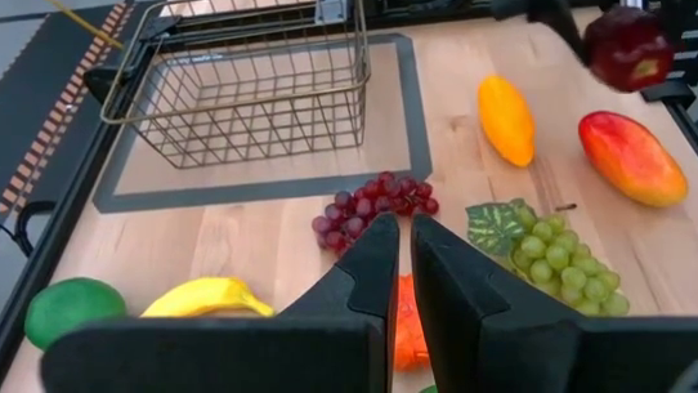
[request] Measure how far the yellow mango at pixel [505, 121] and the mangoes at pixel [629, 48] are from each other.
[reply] They're about 0.141 m apart.
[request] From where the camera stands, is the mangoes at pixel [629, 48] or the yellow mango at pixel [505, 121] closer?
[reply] The mangoes is nearer.
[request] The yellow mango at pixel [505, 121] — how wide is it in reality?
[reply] About 0.055 m across.
